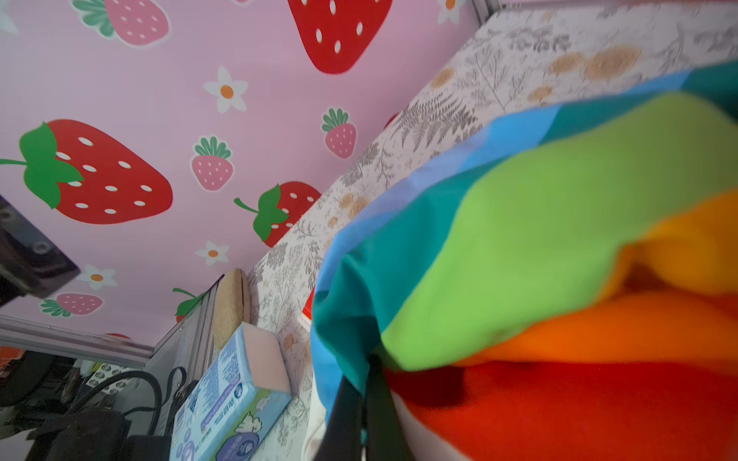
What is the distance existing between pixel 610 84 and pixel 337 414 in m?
0.328

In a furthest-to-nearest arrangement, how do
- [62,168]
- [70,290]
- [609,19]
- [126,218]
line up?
[70,290]
[126,218]
[62,168]
[609,19]

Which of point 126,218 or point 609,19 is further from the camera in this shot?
point 126,218

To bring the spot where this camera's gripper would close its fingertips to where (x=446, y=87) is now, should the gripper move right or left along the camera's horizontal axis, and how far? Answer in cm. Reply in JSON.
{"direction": "right", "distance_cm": 12.6}

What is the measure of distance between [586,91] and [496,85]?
10.3 cm

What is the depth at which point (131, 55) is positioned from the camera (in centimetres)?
35.6

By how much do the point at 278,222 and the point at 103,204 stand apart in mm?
288

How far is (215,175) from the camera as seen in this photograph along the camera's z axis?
471 millimetres

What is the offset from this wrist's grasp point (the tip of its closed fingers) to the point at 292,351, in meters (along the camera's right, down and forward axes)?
(-0.091, 0.100, 0.234)

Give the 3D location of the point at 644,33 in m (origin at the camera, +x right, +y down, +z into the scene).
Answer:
(0.255, -0.164, 0.236)

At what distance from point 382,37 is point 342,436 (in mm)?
509

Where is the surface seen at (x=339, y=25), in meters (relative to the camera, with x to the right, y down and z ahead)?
(-0.039, -0.295, 0.409)

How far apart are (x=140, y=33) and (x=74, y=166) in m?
0.224

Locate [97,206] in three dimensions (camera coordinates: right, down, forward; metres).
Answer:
(-0.458, -0.029, 0.444)

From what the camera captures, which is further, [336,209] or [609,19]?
[336,209]

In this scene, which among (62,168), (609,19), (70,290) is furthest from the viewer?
(70,290)

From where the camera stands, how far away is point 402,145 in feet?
1.289

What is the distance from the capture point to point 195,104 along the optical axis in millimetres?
407

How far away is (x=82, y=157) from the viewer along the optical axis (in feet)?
1.311

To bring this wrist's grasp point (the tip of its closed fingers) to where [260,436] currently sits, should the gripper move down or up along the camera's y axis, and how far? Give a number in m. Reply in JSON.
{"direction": "down", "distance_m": 0.165}

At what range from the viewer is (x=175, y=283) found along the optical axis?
1.863 ft

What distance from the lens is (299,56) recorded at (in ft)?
1.357

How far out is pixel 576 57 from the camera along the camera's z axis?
0.271 metres

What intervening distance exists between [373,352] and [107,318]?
757 mm

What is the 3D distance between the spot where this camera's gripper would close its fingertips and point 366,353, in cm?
1.2

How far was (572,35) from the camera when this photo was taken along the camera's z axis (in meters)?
0.289
